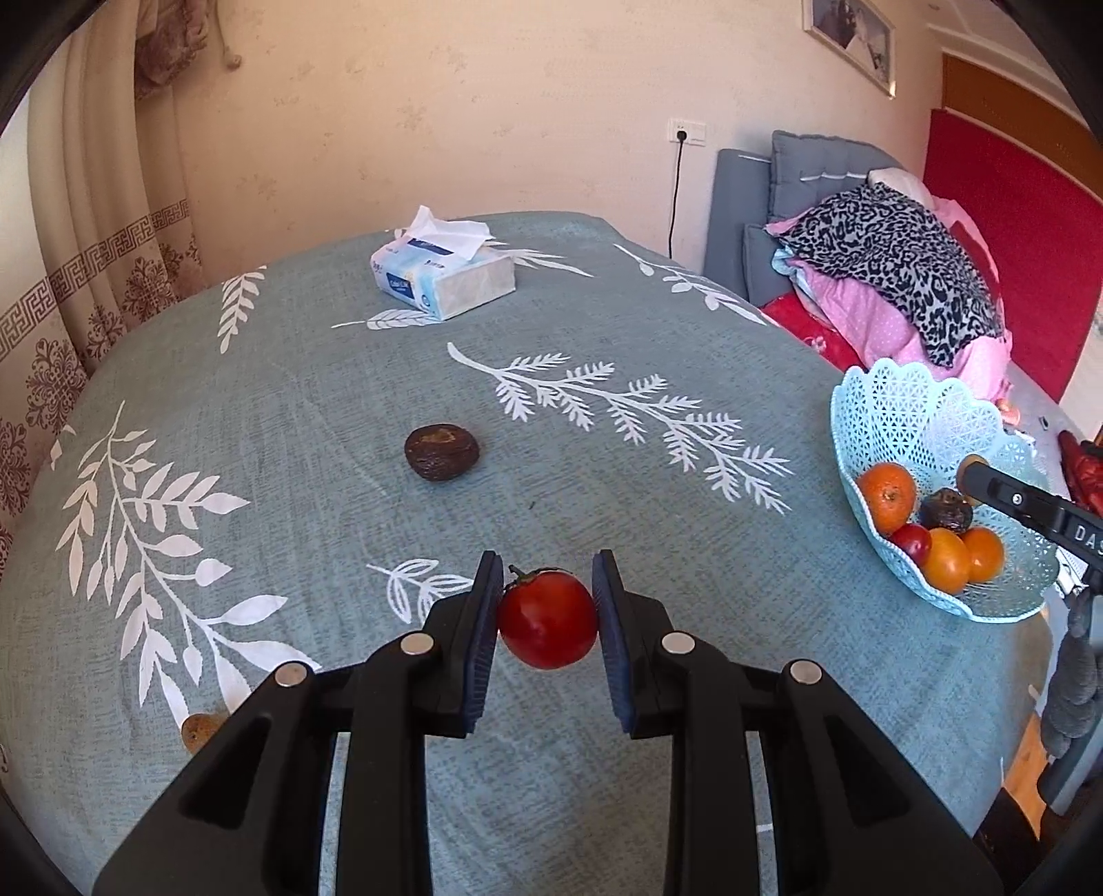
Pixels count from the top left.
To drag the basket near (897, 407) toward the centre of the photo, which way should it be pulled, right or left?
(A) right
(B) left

(B) left

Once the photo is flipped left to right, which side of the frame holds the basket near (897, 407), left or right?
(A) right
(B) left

(B) left

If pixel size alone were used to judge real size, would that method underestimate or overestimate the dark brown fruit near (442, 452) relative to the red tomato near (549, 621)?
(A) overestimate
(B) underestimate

(B) underestimate

